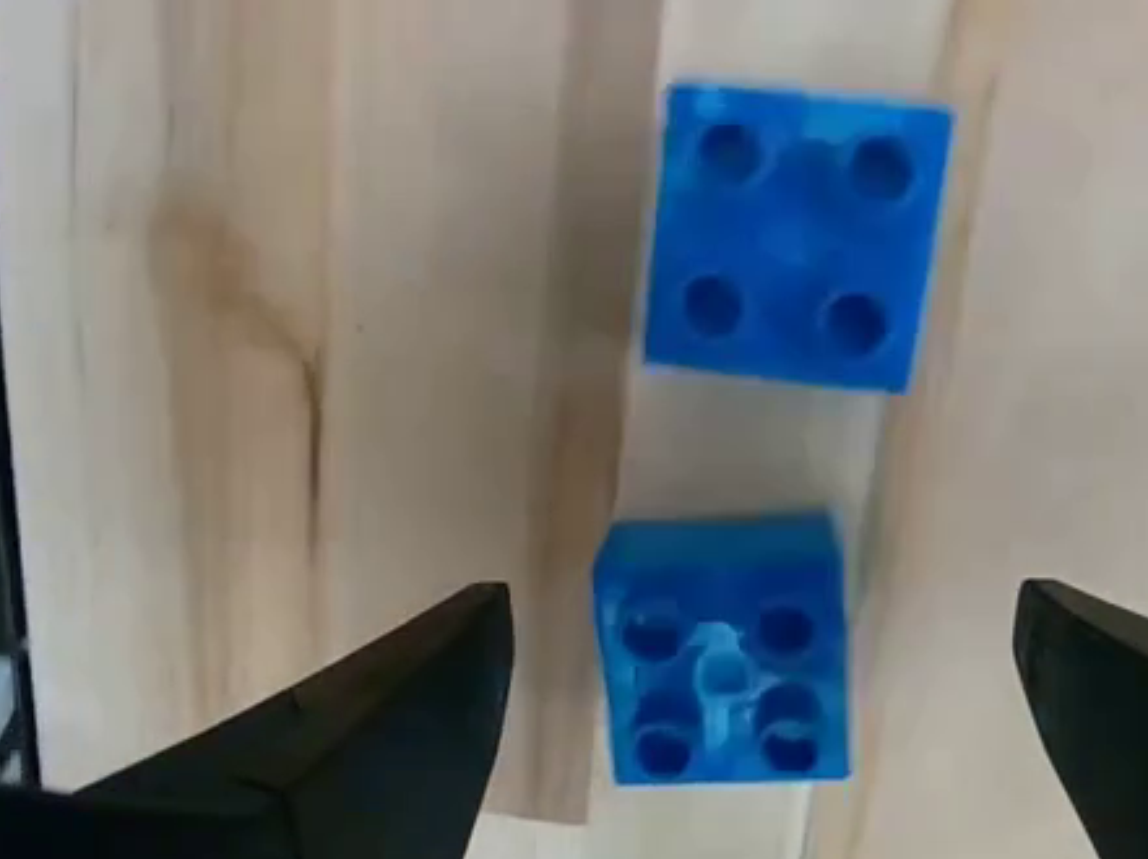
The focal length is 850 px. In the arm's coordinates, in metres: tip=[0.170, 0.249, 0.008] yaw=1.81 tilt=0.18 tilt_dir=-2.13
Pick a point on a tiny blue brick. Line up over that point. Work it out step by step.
Tiny blue brick: at (719, 589)
Where the gripper would land: (776, 614)
Error right in the image ~ -0.007 m
Error up in the image ~ 0.005 m
Image right, in the arm's axes = (cos(yaw), sin(yaw)) = (cos(1.81), sin(1.81)) = (-0.237, 0.972)
Image up, in the arm's axes = (-sin(yaw), cos(yaw)) = (-0.972, -0.237)
Move = error right * image right + error up * image up = -0.007 * (-0.237, 0.972) + 0.005 * (-0.972, -0.237) = (-0.003, -0.008) m
New position = tip + move = (0.170, 0.249) + (-0.003, -0.008) = (0.167, 0.241) m
Length of the move = sqrt((-0.003)**2 + (-0.008)**2) = 0.009 m
Already lined up (within 0.02 m)? 0.009 < 0.02, so yes
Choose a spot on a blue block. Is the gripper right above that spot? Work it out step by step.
Blue block: at (800, 173)
Where the gripper would land: (776, 614)
Error right in the image ~ 0.002 m
Error up in the image ~ 0.053 m
Image right, in the arm's axes = (cos(yaw), sin(yaw)) = (cos(1.81), sin(1.81)) = (-0.237, 0.972)
Image up, in the arm's axes = (-sin(yaw), cos(yaw)) = (-0.972, -0.237)
Move = error right * image right + error up * image up = 0.002 * (-0.237, 0.972) + 0.053 * (-0.972, -0.237) = (-0.052, -0.011) m
New position = tip + move = (0.170, 0.249) + (-0.052, -0.011) = (0.118, 0.238) m
Length of the move = sqrt((-0.052)**2 + (-0.011)**2) = 0.053 m
Lined up (within 0.02 m)? 0.053 >= 0.02, so no
